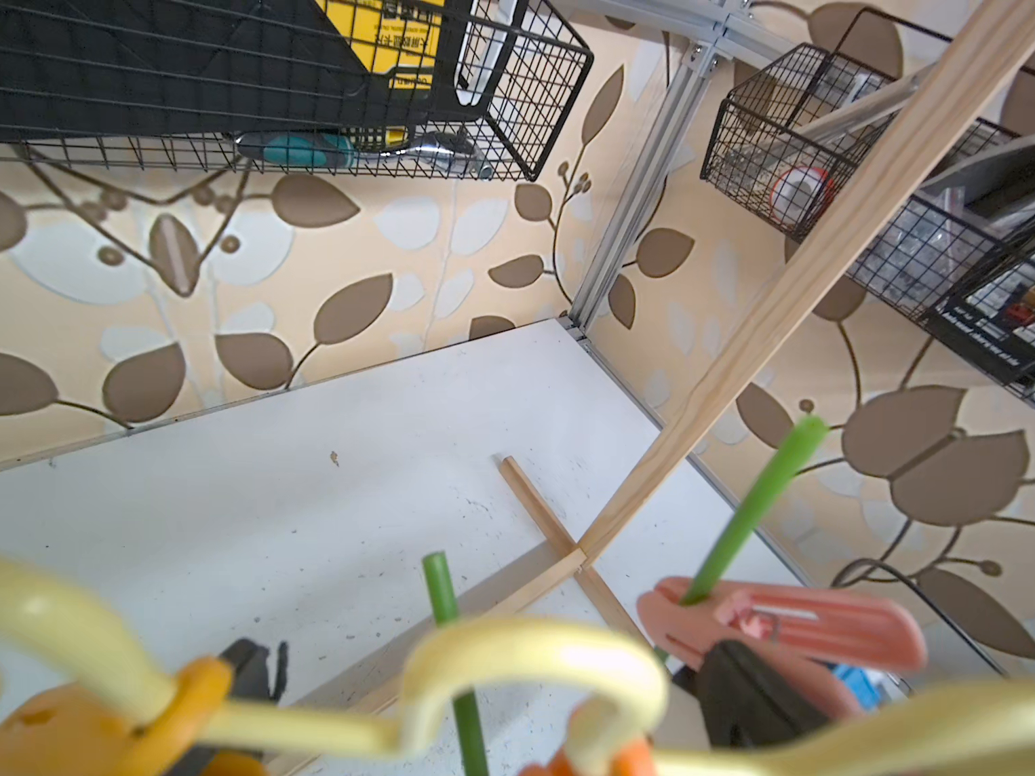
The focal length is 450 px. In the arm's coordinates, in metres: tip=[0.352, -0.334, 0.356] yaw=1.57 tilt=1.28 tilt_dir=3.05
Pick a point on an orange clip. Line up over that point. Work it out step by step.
Orange clip: pixel (68, 750)
Going straight down, the gripper lands: below the image
Error right in the image: about -0.063 m
Error up in the image: about -0.019 m (measured parallel to the ground, though from here the point appears above the landing spot)
Image right, in the arm's axes = (cos(yaw), sin(yaw)) = (cos(1.57), sin(1.57)) = (0.001, 1.000)
Image up, in the arm's axes = (-sin(yaw), cos(yaw)) = (-1.000, 0.001)
Move = error right * image right + error up * image up = -0.063 * (0.001, 1.000) + (-0.019) * (-1.000, 0.001) = (0.019, -0.063) m
New position = tip + move = (0.352, -0.334) + (0.019, -0.063) = (0.371, -0.397) m
Distance to move = sqrt(0.019^2 + (-0.063)^2) = 0.066 m
Lined up before moving (within 0.02 m)? 0.066 >= 0.02, so no
